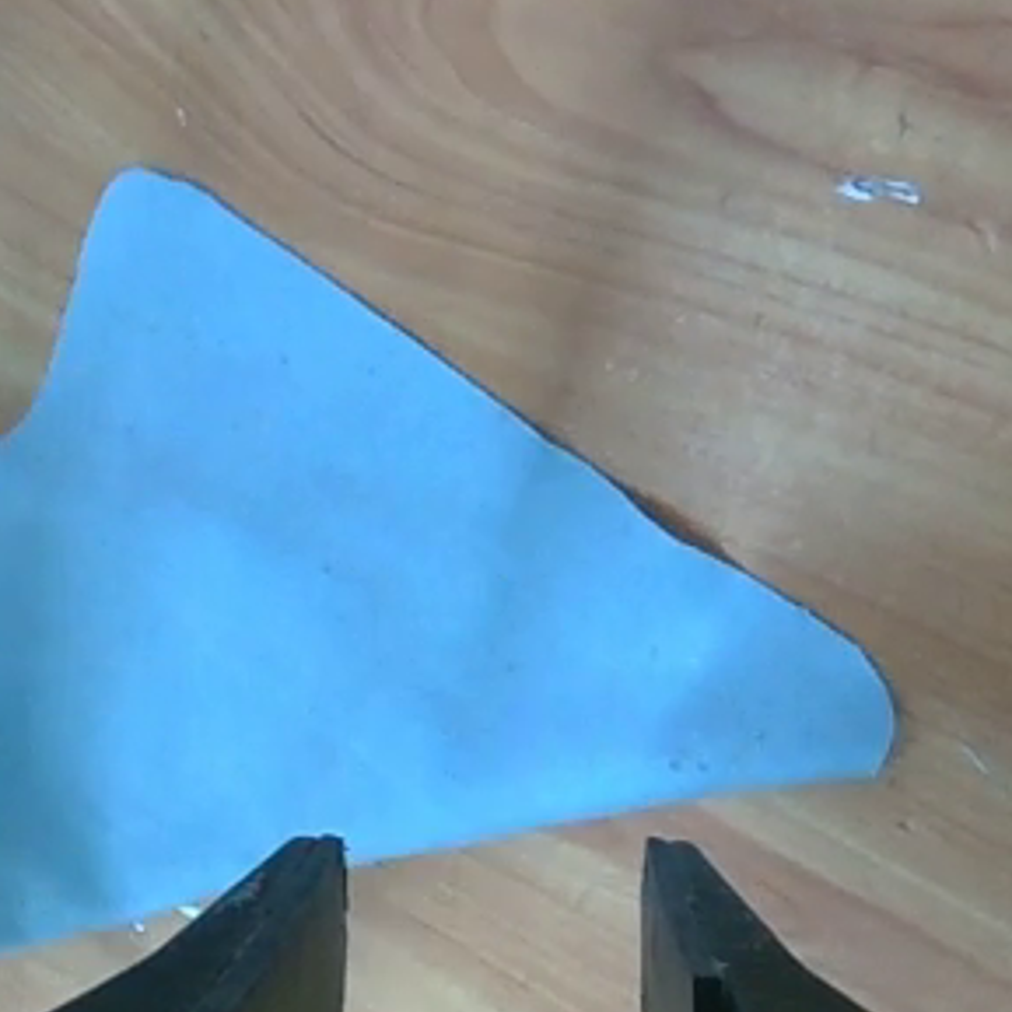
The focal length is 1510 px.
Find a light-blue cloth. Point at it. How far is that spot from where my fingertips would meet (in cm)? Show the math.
Where the fingertips would meet: pixel (489, 876), depth ≈ 14.9 cm
Light-blue cloth: pixel (309, 614), depth ≈ 21.6 cm
Forward = object depth - fingertip depth = 21.6 - 14.9 = 6.7 cm
Right of the fingertips ≈ -2.8 cm
Down from the fingertips ≈ -2.9 cm
Total distance = √(forward² + right² + down²) = √(6.7² + (-2.8)² + (-2.9)²) = 7.8 cm
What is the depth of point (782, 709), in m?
0.187
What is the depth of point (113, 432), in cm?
22.3
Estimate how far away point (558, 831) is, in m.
0.208
